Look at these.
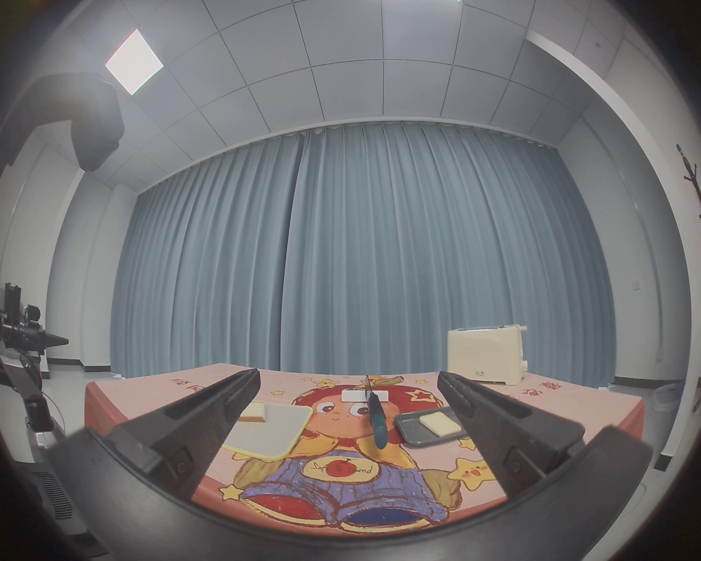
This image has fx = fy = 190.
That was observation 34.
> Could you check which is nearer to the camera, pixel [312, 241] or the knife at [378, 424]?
the knife at [378, 424]
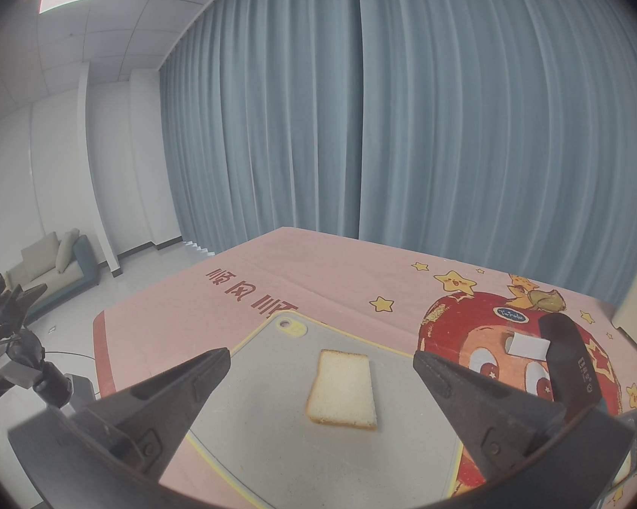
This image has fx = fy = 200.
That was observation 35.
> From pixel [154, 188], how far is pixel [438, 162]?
approximately 3.57 metres
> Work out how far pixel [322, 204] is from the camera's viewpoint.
approximately 1.10 metres
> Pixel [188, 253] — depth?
approximately 2.56 metres
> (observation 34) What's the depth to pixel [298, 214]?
approximately 1.35 metres
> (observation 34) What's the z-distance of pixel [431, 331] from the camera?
approximately 1.10 metres
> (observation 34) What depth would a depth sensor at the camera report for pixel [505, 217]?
approximately 1.18 metres
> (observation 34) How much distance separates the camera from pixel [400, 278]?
approximately 1.18 metres
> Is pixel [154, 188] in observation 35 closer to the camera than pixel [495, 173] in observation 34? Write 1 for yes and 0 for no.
0
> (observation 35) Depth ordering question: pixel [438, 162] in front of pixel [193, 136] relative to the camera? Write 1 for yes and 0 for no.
1
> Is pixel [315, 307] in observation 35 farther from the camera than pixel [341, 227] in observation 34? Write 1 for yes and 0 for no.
0
